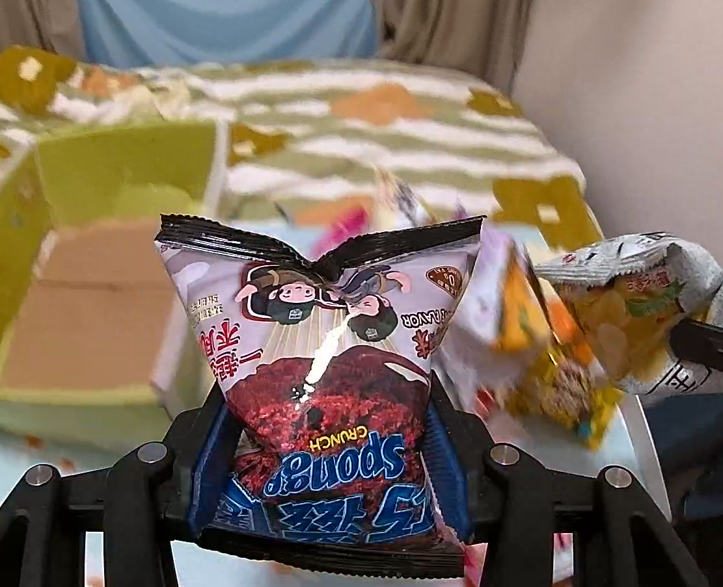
From the lens, the purple Sponge Crunch bag at (326,372) is about 4 in away.
The yellow-green open box at (72,294) sits 14 in from the camera.
A straight line from the purple Sponge Crunch bag at (326,372) to the yellow-green open box at (72,294) would be 16 in long.
In camera coordinates, point (615,189) has a depth of 37 in.
A string stretched from point (476,52) to point (588,191) would measure 28 in.
